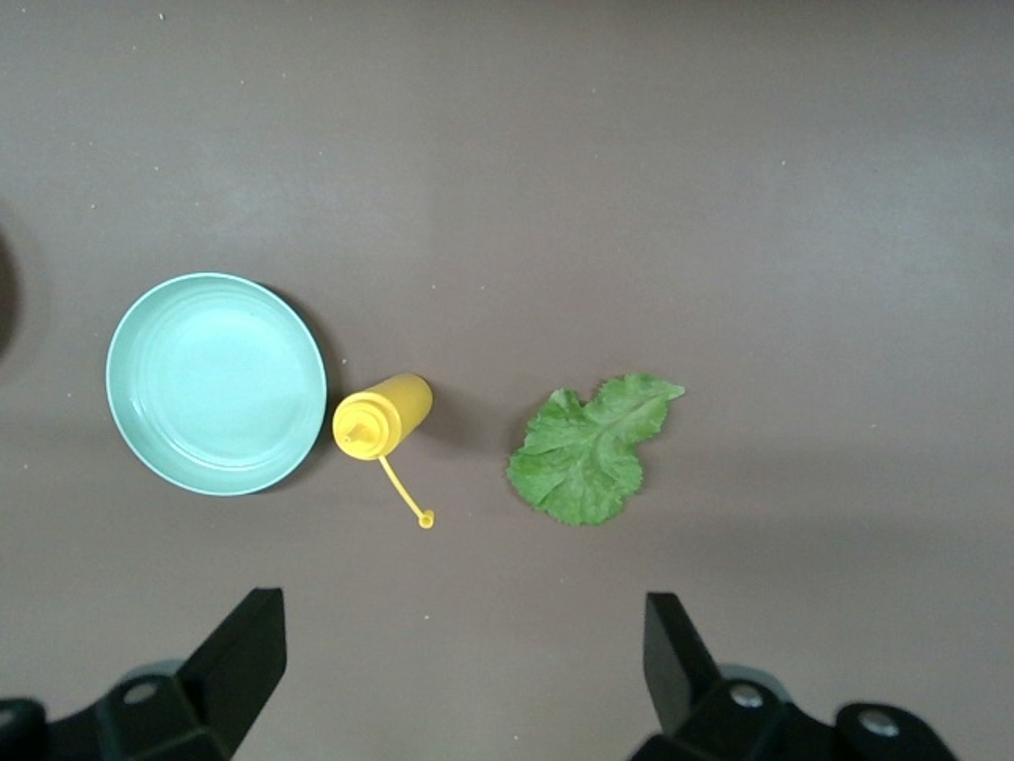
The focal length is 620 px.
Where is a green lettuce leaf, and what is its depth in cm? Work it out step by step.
Position in the image: (590, 452)
Edges: (554, 518), (618, 378)
Apparent span = sqrt((618 - 554)^2 + (518 - 378)^2) = 154 px
Physical span ≈ 14.0 cm
Distance = focal length * physical span / apparent span = 620 * 14.0 / 154 = 56.4 cm
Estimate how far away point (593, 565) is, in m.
0.57
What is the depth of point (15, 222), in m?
0.55
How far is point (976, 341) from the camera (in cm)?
53.0
